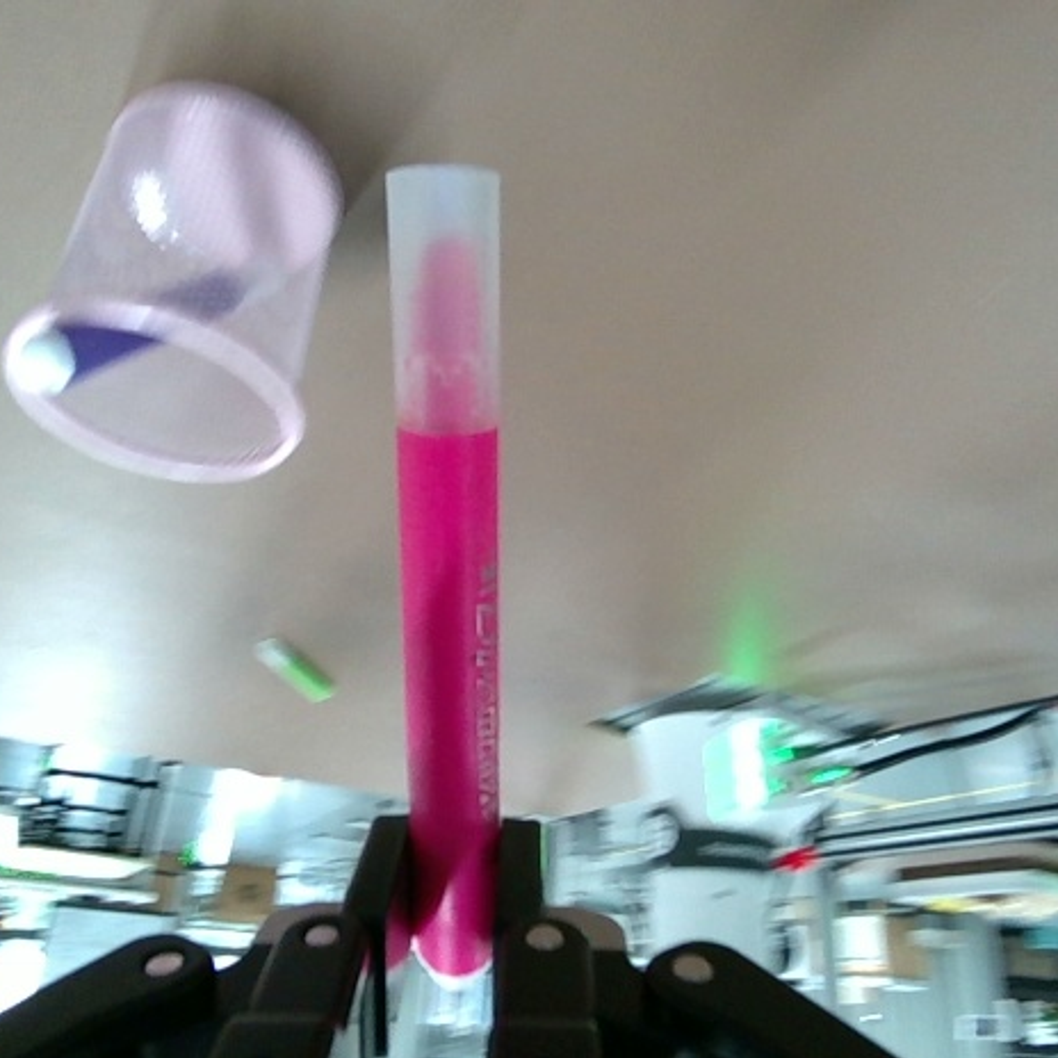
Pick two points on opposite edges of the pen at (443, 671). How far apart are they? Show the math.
True size ≈ 12.6 cm
Edges: (443, 167), (443, 983)
Size in pixels = 983 − 167 = 816 px
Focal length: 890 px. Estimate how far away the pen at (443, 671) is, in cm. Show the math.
Distance = focal length × true size ÷ size in pixels = 890 × 12.6 ÷ 816 = 13.7 cm
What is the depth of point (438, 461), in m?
0.122
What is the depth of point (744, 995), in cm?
10.4
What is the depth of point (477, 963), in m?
0.146
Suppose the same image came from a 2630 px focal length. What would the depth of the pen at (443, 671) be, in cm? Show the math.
Distance = focal length × true size ÷ size in pixels = 2630 × 12.6 ÷ 816 = 40.6 cm
